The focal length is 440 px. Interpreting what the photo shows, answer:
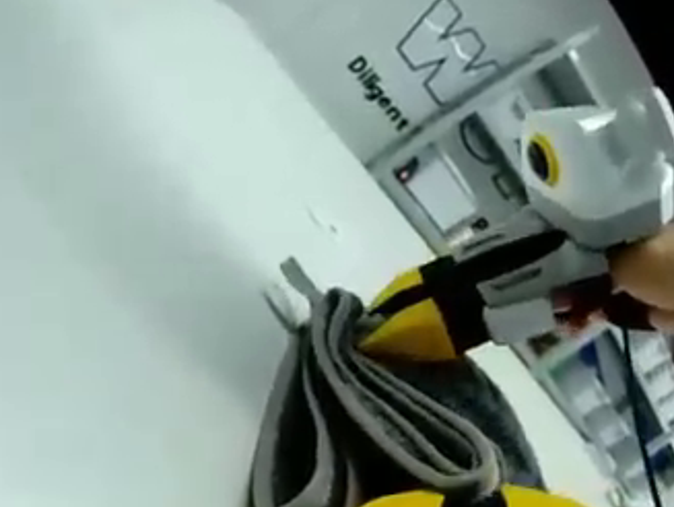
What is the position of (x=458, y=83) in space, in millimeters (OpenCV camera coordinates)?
(690, -1063, 2492)

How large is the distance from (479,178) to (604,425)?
85.38 inches

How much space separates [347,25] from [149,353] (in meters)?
2.644

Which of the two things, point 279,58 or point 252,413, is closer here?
point 252,413

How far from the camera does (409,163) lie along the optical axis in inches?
94.57

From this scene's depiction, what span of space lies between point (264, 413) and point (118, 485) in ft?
0.274

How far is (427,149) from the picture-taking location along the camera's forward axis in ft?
7.787

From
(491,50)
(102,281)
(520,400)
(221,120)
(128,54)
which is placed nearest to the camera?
(102,281)

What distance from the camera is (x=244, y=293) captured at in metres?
0.230

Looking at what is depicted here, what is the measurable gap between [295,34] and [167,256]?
2587 mm

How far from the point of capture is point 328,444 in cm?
14.6

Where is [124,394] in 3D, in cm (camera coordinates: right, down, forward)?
(-7.1, 4.1, 12.4)

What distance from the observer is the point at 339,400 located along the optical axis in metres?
0.176

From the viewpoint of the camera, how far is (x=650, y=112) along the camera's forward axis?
0.163 m

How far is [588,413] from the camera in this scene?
2.728 m

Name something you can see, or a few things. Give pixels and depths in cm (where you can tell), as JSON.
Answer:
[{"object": "grey towel", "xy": [357, 421]}, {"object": "logo", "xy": [419, 50], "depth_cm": 243.7}, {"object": "white table", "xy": [27, 256]}]

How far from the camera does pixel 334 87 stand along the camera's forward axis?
2540 mm

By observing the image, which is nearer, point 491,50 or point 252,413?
point 252,413
